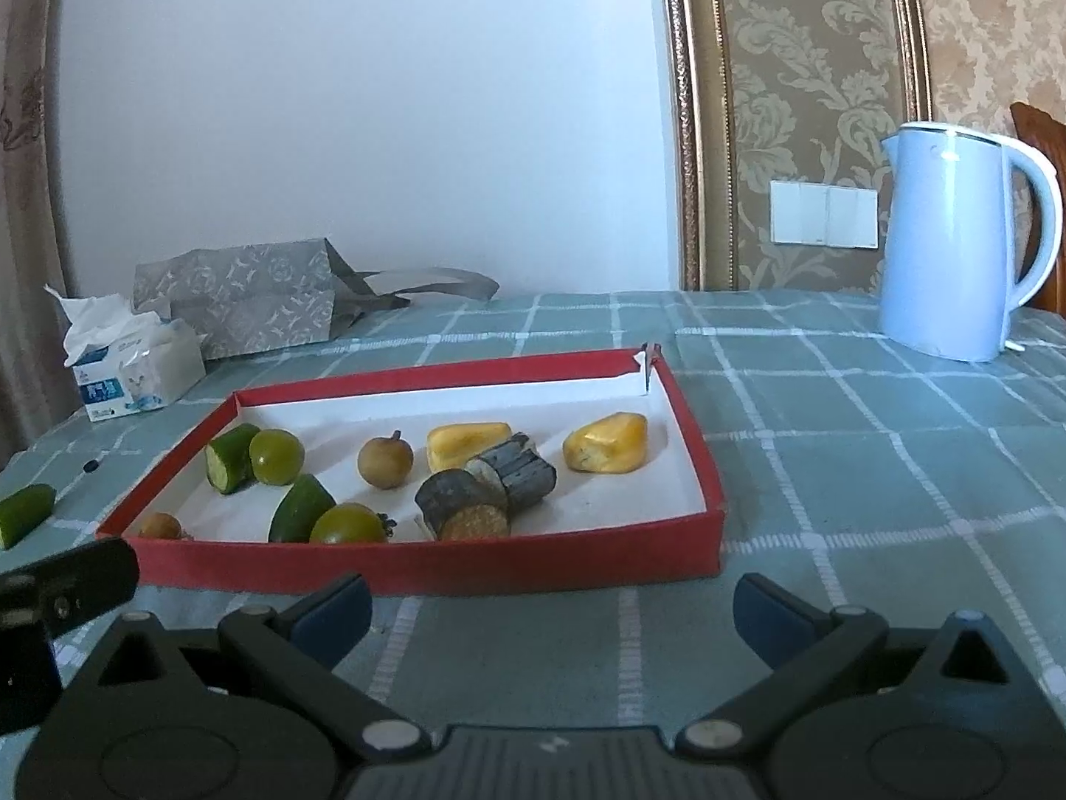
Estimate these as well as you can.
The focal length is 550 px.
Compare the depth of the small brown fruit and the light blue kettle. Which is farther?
The light blue kettle

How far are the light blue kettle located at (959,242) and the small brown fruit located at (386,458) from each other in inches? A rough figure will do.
About 21 inches

